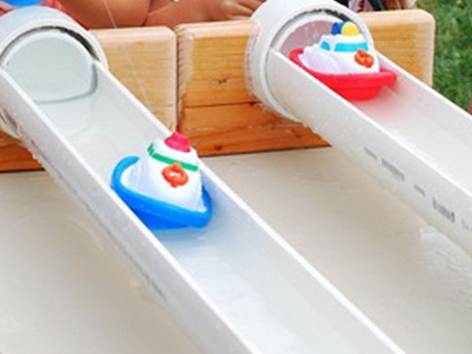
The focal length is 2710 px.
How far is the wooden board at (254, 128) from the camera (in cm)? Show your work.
Edges: (177, 94), (433, 76)
Physical span: about 23.8 cm
Span in pixels = sqrt((433 - 177)^2 + (94 - 76)^2) = 257 px
Depth = focal length * physical span / span in pixels = 2710 * 23.8 / 257 = 251.0 cm
